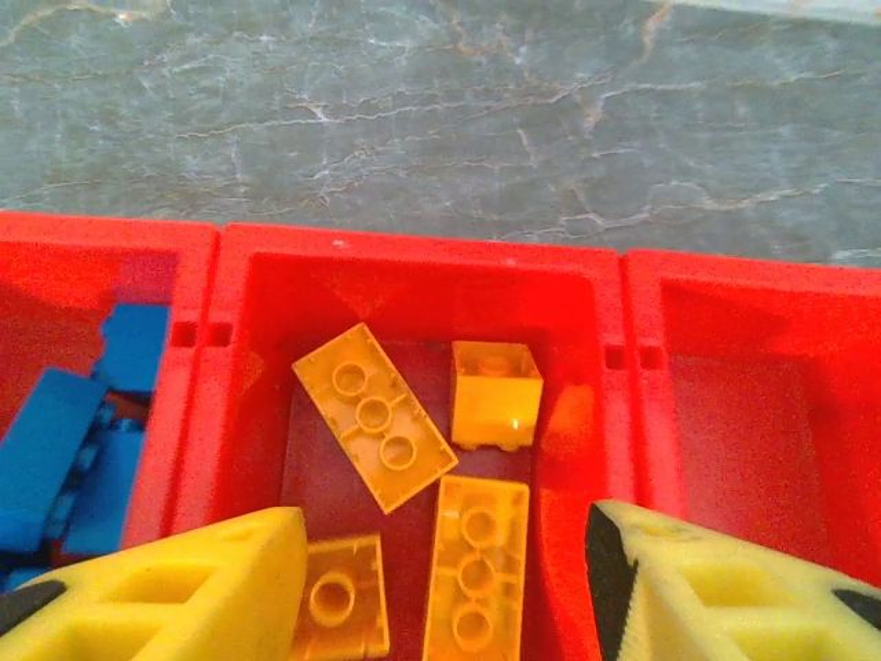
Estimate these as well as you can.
how long the yellow lego located at x=399, y=453 in real life

around 6.3 centimetres

How broad is the yellow lego located at x=399, y=453?

around 3.1 centimetres

What's the camera depth reading for the yellow lego located at x=399, y=453?

around 19.3 centimetres

